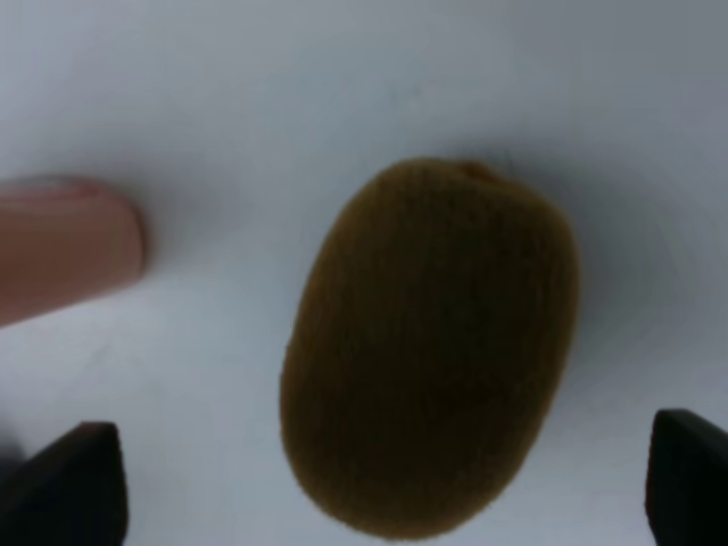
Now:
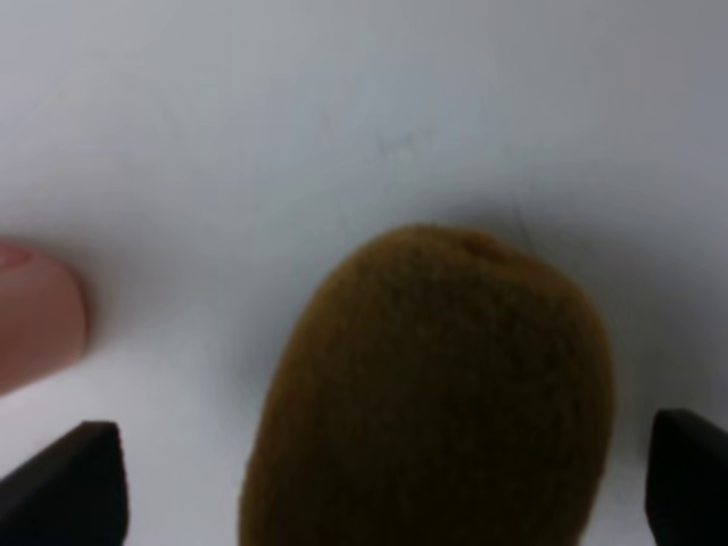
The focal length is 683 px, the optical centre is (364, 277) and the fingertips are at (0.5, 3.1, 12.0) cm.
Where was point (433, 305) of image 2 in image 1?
[438, 209]
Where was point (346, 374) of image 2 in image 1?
[371, 266]
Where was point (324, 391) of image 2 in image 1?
[352, 281]
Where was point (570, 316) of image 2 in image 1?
[544, 220]
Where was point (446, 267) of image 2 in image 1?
[449, 182]
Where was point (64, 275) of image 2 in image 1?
[125, 206]
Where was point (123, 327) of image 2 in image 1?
[176, 252]
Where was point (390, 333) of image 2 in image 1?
[405, 232]
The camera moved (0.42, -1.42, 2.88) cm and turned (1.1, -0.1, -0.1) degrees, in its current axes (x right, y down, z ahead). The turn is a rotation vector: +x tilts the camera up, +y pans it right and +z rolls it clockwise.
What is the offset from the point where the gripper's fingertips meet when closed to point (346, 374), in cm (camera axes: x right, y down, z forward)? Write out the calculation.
Same point in image 1: (371, 266)
Lens distortion: small
With the camera's turn undone = (371, 266) rotated by (-1.1, 0.1, 0.1) degrees = (372, 279)
Parallax in y = 279 - 374 = -95 px
Pixels from centre = 279 - 277 = 2 px
Depth = (focal length * move down - pixels from centre * move ahead) / parallax = (683 * (-1.42) - 2 * 2.88) / (-95) = (-969.86 - 5.76) / (-95) = -975.62 / (-95) = 10.3 cm
Right of the camera = (x - centre x) * depth / focal length = (346 - 364) * 10.3 / 683 = -0.3 cm
Down from the camera = (y - centre y) * depth / focal length = (374 - 277) * 10.3 / 683 = 1.5 cm
From the fingertips = (right, down, depth) - fingertips = (-0.3, 1.5, 10.3) - (0.5, 3.1, 12.0) = (-0.8, -1.6, -1.7) cm
Is that point where the fingertips would close? no
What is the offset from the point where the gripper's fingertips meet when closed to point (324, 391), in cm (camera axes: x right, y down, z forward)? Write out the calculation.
Same point in image 1: (352, 281)
Lens distortion: small
With the camera's turn undone = (352, 281) rotated by (-1.1, 0.1, 0.1) degrees = (353, 294)
Parallax in y = 294 - 391 = -97 px
Pixels from centre = 294 - 277 = 17 px
Depth = (focal length * move down - pixels from centre * move ahead) / parallax = (683 * (-1.42) - 17 * 2.88) / (-97) = (-969.86 - 48.96) / (-97) = -1018.82 / (-97) = 10.5 cm
Right of the camera = (x - centre x) * depth / focal length = (324 - 364) * 10.5 / 683 = -0.6 cm
Down from the camera = (y - centre y) * depth / focal length = (391 - 277) * 10.5 / 683 = 1.8 cm
From the fingertips = (right, down, depth) - fingertips = (-0.6, 1.8, 10.5) - (0.5, 3.1, 12.0) = (-1.1, -1.3, -1.5) cm
Is that point where the fingertips would close? maybe
